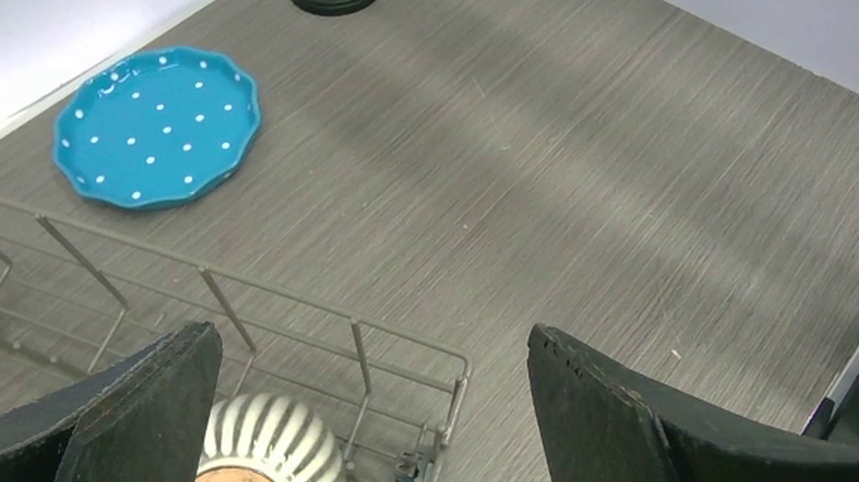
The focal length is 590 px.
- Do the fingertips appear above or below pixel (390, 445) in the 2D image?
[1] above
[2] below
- [1]
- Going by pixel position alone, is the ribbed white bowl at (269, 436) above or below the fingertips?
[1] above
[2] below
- [2]
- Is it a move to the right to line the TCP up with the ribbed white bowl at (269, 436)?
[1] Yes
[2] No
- [2]
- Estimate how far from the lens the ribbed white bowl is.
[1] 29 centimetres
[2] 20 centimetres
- [1]
